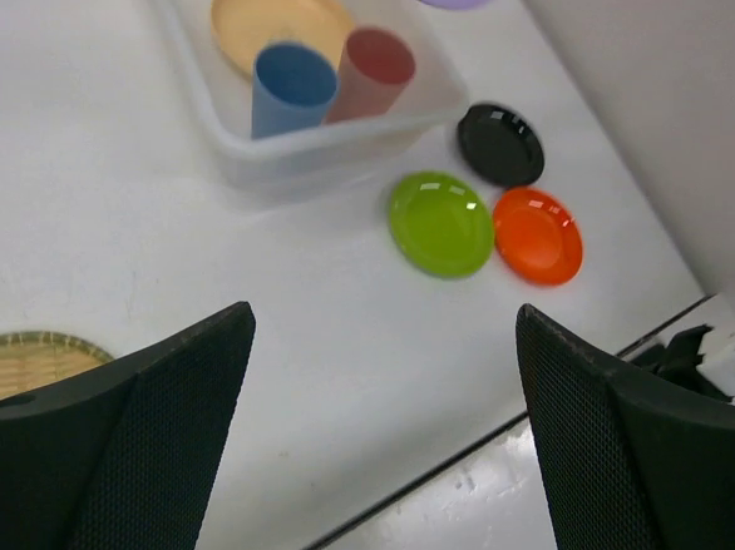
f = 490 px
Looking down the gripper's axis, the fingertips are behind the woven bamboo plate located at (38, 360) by 111 millimeters.
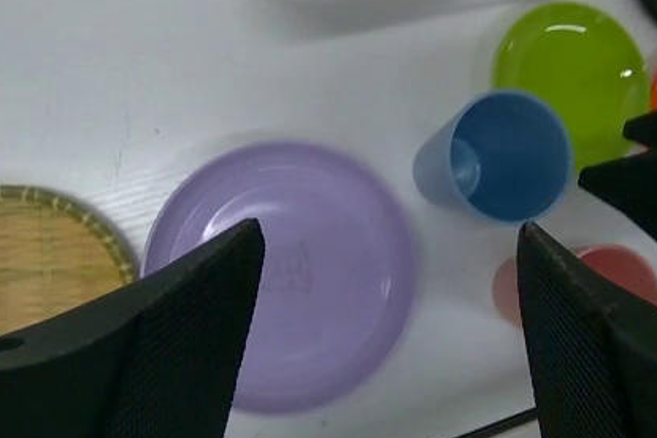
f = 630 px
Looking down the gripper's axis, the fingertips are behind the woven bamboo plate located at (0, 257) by 130 millimeters.
